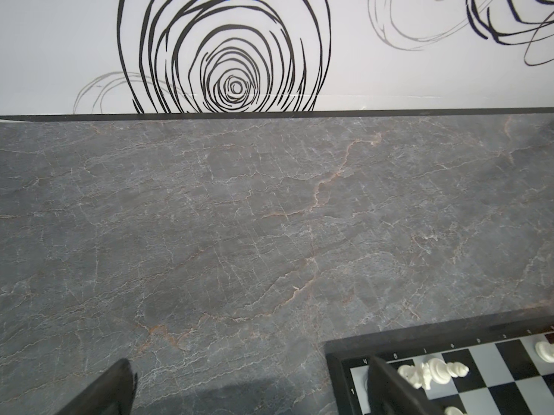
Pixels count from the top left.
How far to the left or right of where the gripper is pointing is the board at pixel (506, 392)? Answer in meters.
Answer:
0.240 m to the right
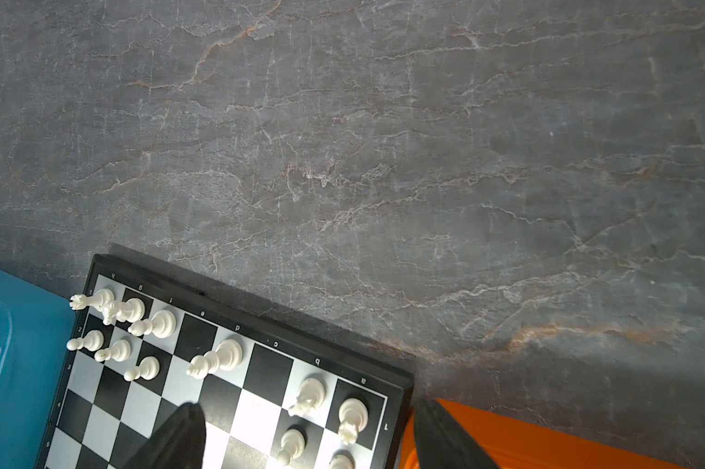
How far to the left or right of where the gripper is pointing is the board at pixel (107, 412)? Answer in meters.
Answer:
0.162 m to the left
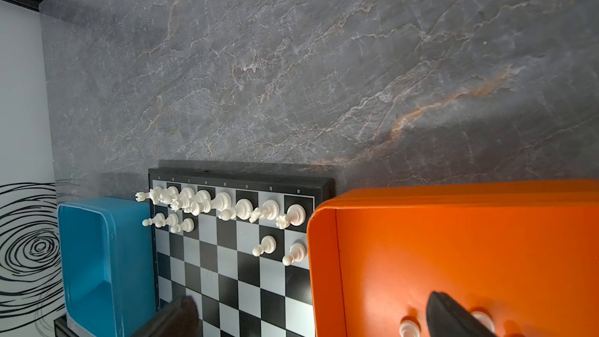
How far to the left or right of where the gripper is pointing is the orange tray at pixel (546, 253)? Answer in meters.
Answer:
0.150 m to the right
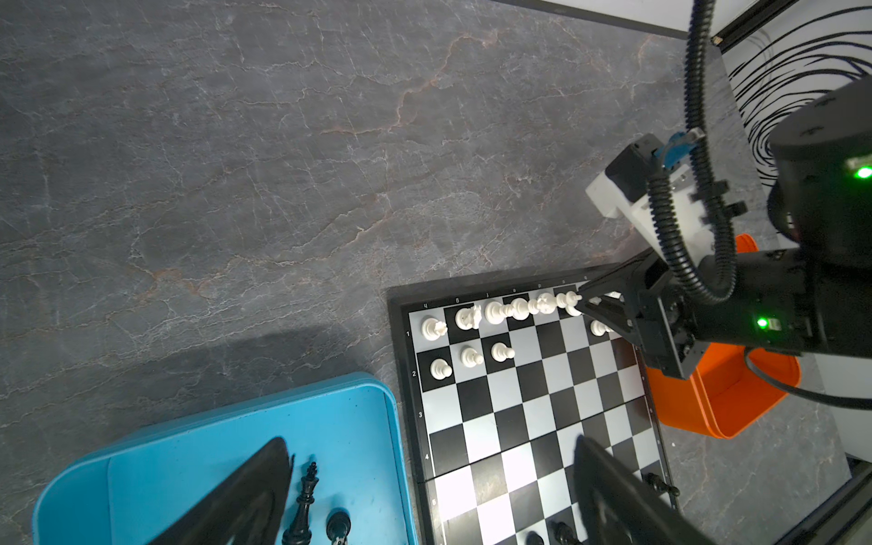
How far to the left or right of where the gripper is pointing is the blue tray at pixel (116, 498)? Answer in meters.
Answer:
0.205 m to the left
